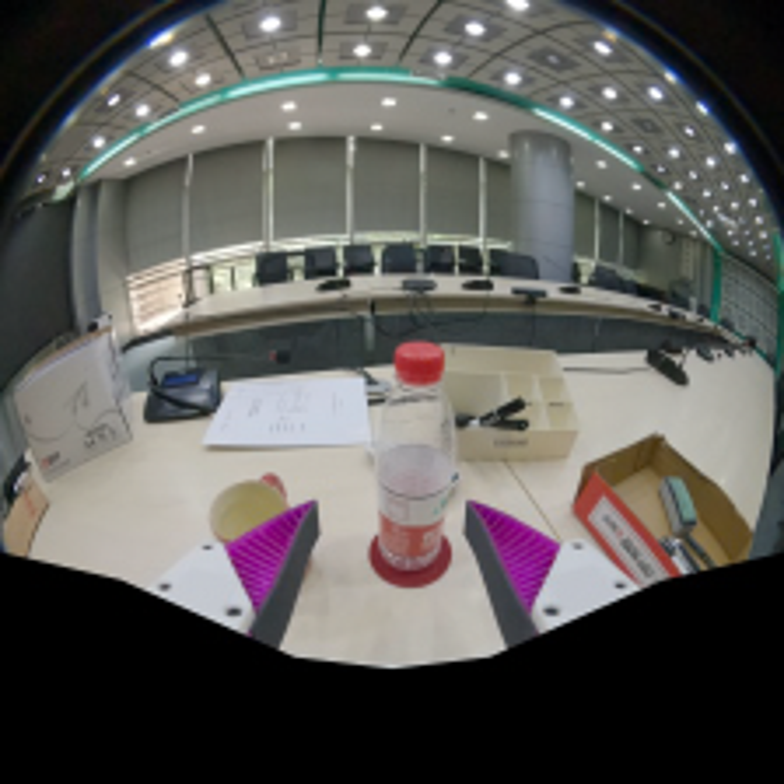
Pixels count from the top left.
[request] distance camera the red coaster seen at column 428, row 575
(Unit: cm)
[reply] 27.2 centimeters
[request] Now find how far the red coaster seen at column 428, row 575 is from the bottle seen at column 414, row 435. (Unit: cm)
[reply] 17.9 centimeters
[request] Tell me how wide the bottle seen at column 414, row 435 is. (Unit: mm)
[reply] 55 millimeters
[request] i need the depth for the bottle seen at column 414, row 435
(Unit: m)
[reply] 0.199 meters
